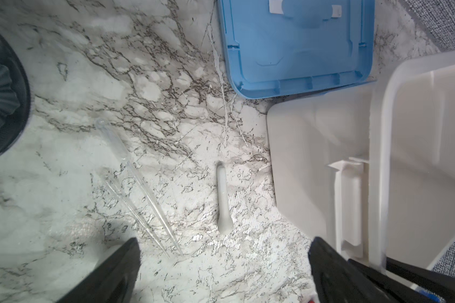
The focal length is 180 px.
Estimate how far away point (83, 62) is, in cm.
19.0
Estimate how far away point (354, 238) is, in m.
0.173
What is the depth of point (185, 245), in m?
0.267
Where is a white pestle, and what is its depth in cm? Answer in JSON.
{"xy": [222, 200], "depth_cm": 27.1}
